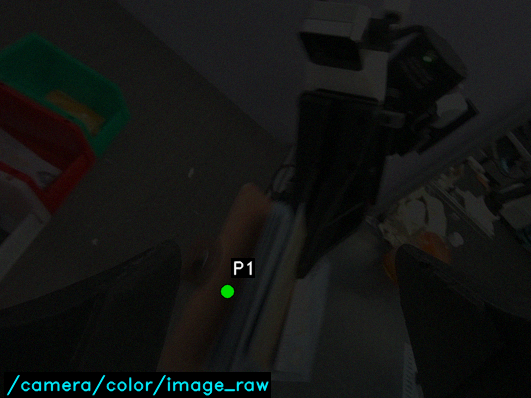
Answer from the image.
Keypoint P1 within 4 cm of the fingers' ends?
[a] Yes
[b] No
[b]
